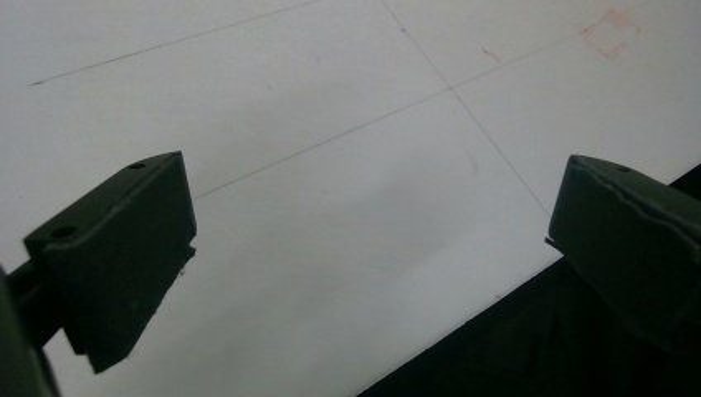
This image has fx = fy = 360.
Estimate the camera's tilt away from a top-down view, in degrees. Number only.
24
